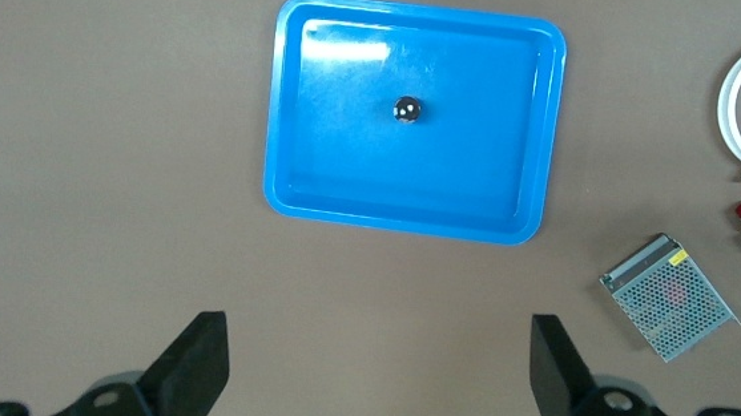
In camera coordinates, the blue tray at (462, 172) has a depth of 25.0 inches.
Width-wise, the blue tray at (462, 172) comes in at 13.2 inches.
